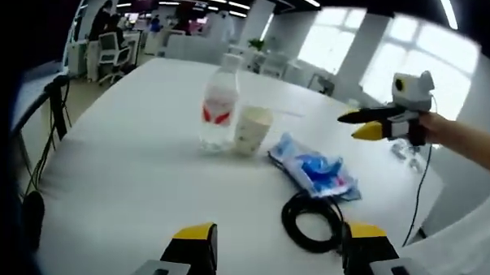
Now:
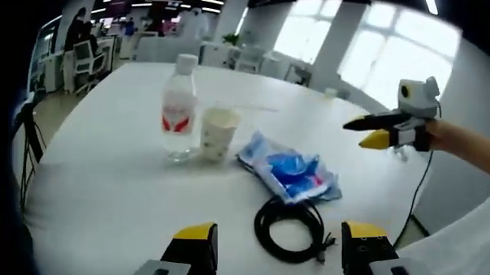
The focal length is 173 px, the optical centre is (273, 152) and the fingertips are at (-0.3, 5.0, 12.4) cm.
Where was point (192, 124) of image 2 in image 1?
[231, 118]
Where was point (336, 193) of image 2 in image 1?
[355, 194]
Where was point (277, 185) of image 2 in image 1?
[305, 179]
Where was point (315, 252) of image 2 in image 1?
[334, 245]
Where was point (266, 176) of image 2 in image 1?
[296, 172]
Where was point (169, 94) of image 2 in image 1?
[213, 88]
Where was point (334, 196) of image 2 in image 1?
[354, 197]
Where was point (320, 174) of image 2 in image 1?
[342, 176]
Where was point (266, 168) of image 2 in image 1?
[296, 164]
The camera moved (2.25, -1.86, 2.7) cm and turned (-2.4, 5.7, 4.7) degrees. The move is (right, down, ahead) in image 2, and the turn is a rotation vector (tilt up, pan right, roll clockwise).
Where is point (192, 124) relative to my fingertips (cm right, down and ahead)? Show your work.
In image 1: (231, 118)
Lens distortion: too large to triangulate
Depth by eye ≈ 25.0 cm
Right of the camera ≈ -12.8 cm
Down from the camera ≈ -4.4 cm
Offset = (right, down, depth) − fingertips = (-12.8, -4.4, 25.0) − (-0.3, 5.0, 12.4) = (-12.5, -9.4, 12.6) cm
Is that point where the fingertips would close? no
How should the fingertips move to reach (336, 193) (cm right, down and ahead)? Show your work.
In image 1: (355, 194)
Lens distortion: too large to triangulate
Depth by eye ≈ 31.5 cm
Right of the camera ≈ 12.2 cm
Down from the camera ≈ 8.1 cm
Offset = (right, down, depth) − fingertips = (12.2, 8.1, 31.5) − (-0.3, 5.0, 12.4) = (12.5, 3.1, 19.1) cm
Is that point where the fingertips would close? no
